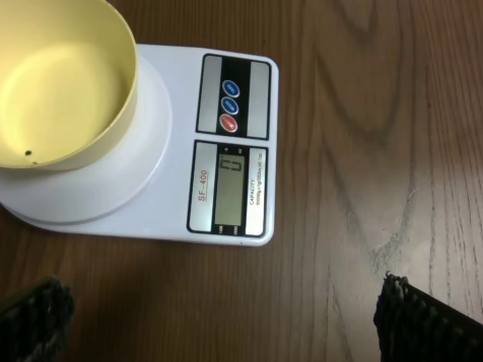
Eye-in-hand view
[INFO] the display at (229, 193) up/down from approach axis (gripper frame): 1.6 inches down
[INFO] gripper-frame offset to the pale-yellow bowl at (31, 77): 5.4 inches left, 1.5 inches up, 6.6 inches forward
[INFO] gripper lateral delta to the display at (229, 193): 0.1 inches right
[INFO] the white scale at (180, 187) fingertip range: 5.8 inches
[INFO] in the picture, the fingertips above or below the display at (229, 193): below
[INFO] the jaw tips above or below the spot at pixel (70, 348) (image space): above
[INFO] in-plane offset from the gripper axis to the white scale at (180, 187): 1.3 inches left, 1.4 inches down
